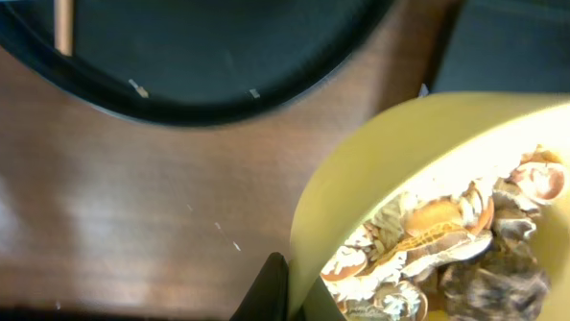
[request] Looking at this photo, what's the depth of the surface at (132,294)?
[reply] The surface at (132,294) sits 14.6 inches from the camera.
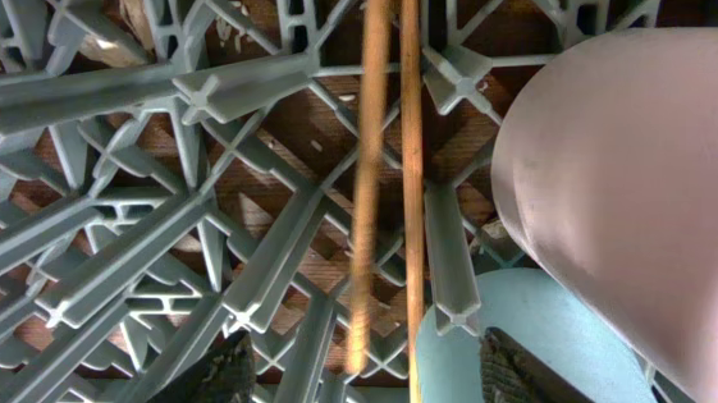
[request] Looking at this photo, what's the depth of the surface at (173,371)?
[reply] The surface at (173,371) sits 6.7 inches from the camera.
